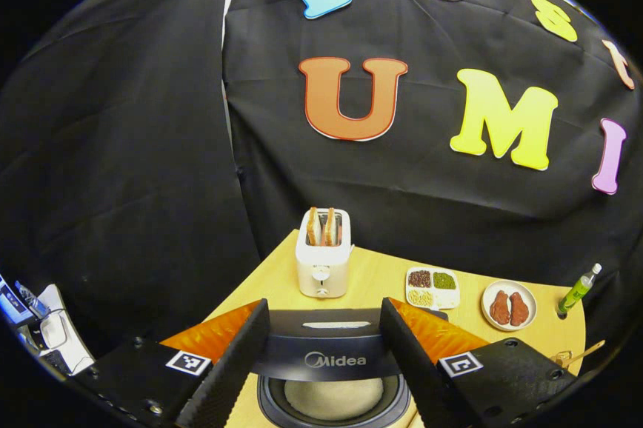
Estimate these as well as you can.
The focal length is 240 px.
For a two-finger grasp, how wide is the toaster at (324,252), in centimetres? 11.8
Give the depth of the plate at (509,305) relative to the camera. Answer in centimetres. 46.6
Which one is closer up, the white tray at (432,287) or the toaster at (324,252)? toaster
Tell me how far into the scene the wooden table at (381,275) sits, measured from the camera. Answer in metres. 0.618
